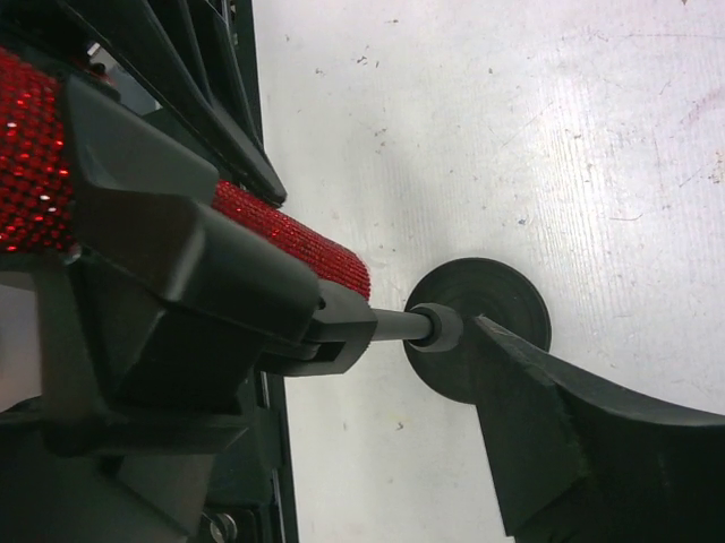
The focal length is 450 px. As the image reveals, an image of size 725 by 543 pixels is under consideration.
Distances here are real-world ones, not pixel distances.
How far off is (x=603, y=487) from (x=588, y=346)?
0.917 ft

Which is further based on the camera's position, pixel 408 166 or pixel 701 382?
pixel 408 166

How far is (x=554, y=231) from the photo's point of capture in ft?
1.08

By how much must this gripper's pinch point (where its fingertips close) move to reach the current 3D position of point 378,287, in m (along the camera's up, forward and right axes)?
(0.003, 0.229, 0.019)

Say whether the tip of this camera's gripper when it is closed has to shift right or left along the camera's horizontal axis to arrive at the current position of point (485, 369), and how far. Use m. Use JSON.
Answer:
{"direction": "right", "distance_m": 0.039}

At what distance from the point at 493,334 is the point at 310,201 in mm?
306

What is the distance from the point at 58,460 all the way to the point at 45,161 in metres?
0.06

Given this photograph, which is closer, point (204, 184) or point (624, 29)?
point (204, 184)

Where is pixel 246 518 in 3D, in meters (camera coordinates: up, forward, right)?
(-0.227, 0.404, -0.104)

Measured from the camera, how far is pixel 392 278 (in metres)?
0.37

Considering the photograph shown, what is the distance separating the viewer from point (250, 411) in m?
0.42

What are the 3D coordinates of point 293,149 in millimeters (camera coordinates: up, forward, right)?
(112, 416, -62)

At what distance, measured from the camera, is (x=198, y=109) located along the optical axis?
131 millimetres

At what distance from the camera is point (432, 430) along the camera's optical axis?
35.6 centimetres

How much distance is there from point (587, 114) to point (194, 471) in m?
0.34

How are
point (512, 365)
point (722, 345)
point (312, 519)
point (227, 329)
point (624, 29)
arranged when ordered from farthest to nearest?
point (312, 519) > point (624, 29) > point (722, 345) > point (512, 365) > point (227, 329)

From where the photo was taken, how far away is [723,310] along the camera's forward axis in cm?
28.8

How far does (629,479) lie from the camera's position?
2.44 inches

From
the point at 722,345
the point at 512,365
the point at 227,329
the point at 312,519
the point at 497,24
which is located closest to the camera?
the point at 227,329

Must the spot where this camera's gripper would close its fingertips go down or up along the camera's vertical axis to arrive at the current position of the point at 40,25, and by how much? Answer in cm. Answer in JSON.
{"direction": "up", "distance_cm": 9.8}

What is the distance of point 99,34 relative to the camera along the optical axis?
0.377ft

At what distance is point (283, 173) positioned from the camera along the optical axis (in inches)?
16.48

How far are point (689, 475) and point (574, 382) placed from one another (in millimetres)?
34

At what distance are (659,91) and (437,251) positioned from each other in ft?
0.62

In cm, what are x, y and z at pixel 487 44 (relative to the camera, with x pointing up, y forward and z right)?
(17.9, 35.2, 10.1)

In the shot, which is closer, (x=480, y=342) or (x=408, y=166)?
(x=480, y=342)

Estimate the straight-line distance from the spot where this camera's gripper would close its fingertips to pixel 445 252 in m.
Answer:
0.22
